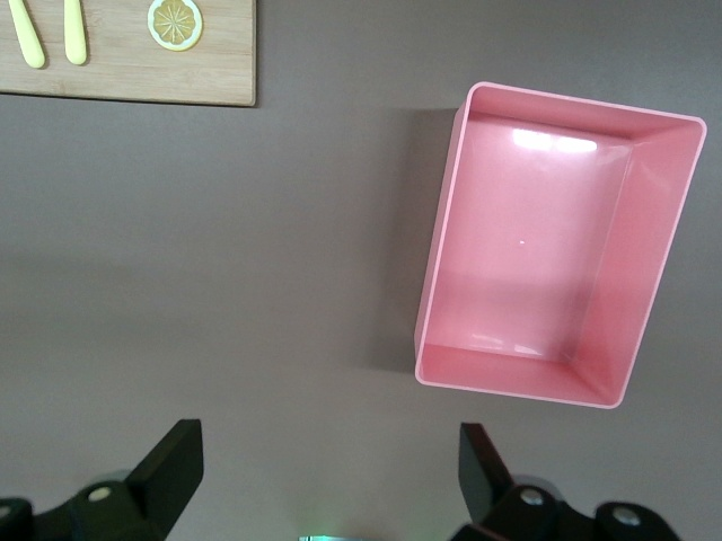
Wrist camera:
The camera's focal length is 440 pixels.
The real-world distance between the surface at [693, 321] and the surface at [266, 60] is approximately 64.0 cm.
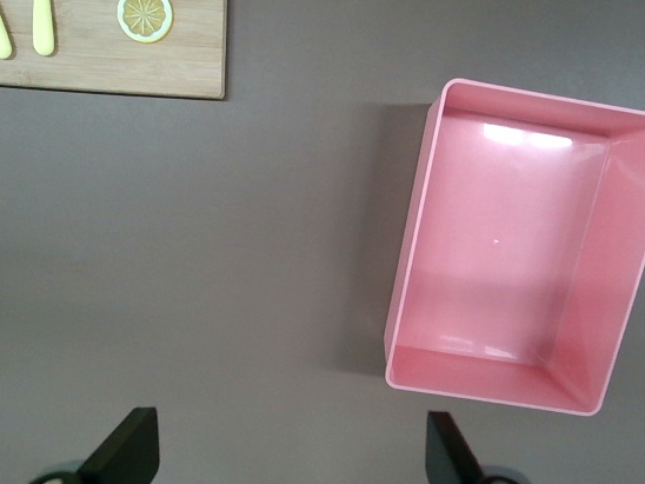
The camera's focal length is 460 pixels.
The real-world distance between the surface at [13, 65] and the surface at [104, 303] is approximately 29.3 cm.
